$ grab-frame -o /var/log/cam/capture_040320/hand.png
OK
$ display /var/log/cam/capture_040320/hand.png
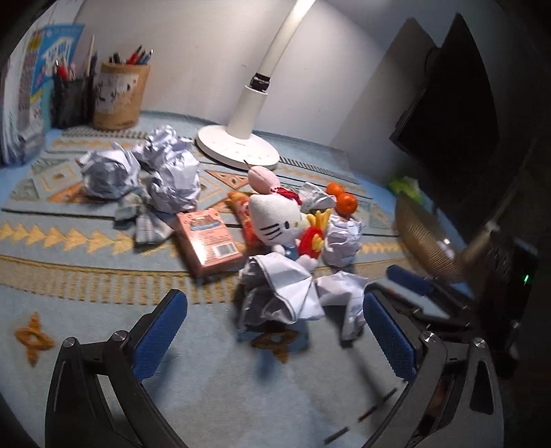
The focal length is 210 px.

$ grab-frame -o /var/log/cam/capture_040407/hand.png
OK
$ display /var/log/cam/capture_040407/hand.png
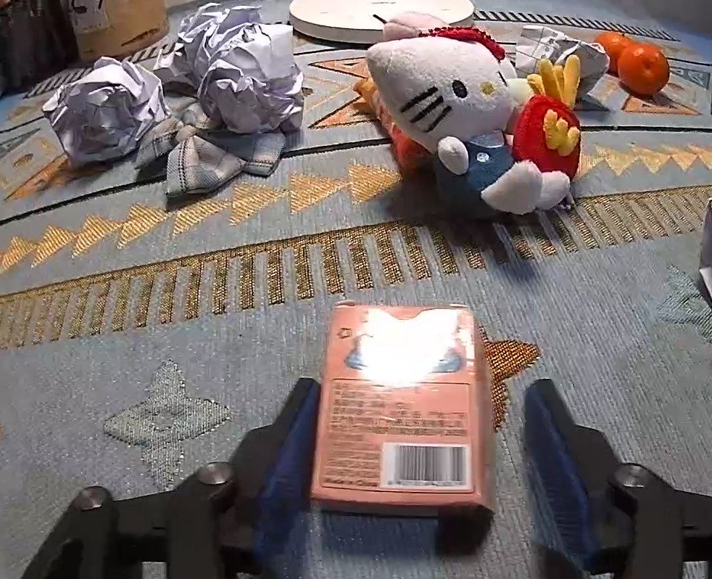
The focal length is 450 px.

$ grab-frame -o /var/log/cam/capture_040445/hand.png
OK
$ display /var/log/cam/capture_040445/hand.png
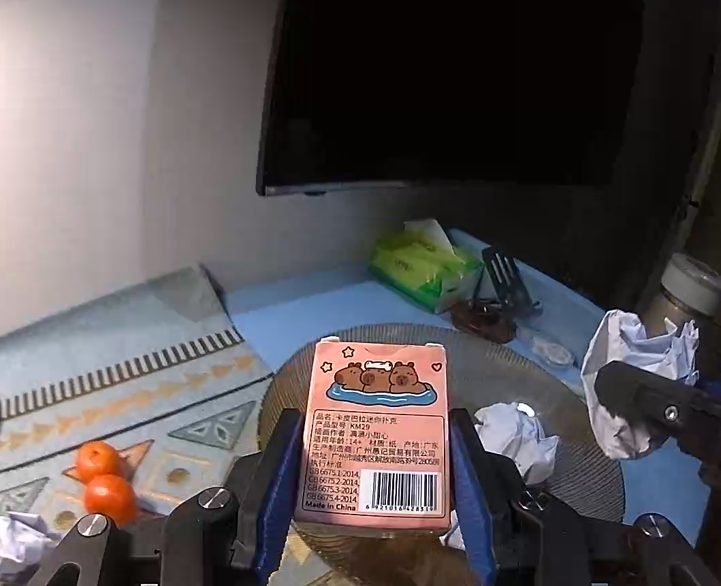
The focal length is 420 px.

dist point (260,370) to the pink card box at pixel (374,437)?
31.7 centimetres
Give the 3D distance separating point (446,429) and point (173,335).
38.7 centimetres
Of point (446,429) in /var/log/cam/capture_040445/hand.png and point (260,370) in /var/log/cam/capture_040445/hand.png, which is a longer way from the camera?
point (260,370) in /var/log/cam/capture_040445/hand.png
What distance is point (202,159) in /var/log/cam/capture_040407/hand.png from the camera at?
19.4 centimetres
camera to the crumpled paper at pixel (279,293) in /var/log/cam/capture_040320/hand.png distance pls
13.1 centimetres
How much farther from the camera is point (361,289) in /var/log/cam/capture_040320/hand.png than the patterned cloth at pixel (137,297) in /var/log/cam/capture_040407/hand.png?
4.1 centimetres
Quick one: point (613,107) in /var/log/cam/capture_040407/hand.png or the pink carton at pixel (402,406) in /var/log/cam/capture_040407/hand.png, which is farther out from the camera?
point (613,107) in /var/log/cam/capture_040407/hand.png
